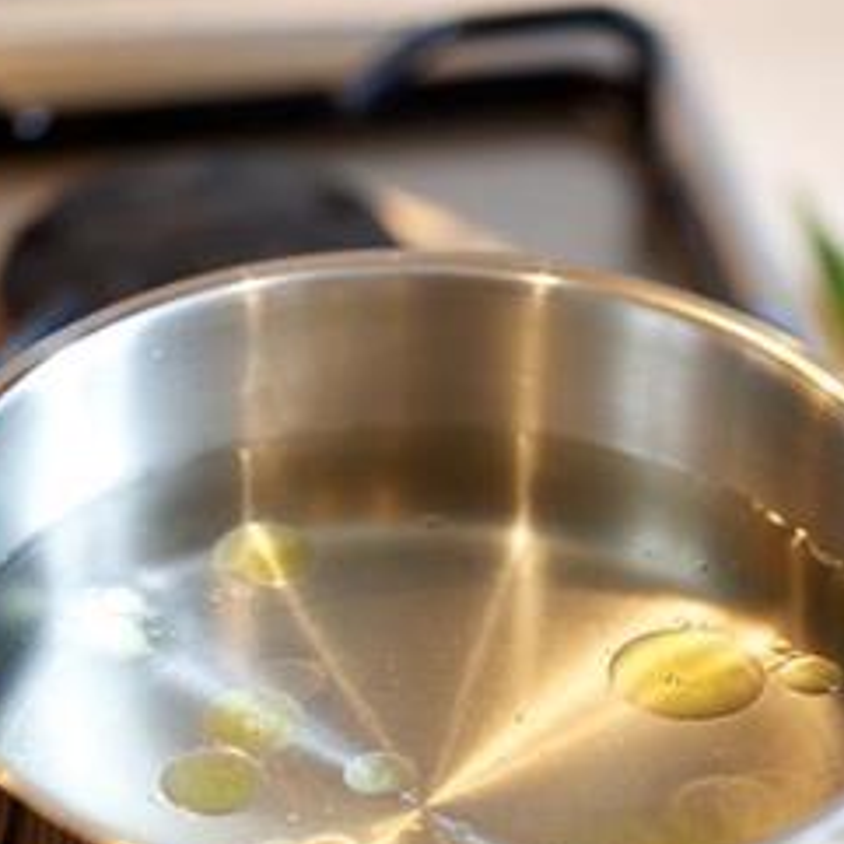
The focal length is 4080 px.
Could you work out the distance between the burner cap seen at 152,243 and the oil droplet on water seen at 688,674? 0.210 m
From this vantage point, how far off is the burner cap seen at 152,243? 0.889 m
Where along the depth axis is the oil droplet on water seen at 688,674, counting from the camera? 0.735 m
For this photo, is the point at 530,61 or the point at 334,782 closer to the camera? The point at 334,782
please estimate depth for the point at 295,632 0.743 m
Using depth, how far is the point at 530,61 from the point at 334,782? 0.340 m
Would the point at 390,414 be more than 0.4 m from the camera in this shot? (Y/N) Y
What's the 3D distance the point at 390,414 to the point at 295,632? 0.051 m
